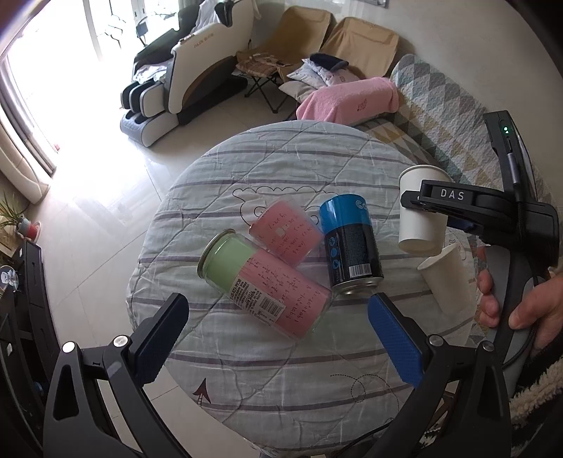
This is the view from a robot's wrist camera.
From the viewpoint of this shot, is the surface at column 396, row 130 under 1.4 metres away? Yes.
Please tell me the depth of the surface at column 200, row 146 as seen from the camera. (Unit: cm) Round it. Depth: 137 centimetres.
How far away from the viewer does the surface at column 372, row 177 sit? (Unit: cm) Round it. 35 centimetres or so.
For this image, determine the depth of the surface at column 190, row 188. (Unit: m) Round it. Maybe 0.32 metres.
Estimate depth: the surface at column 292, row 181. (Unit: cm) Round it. 33 centimetres, roughly.
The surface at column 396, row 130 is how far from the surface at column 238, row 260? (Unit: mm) Around 1210 millimetres, point to point.
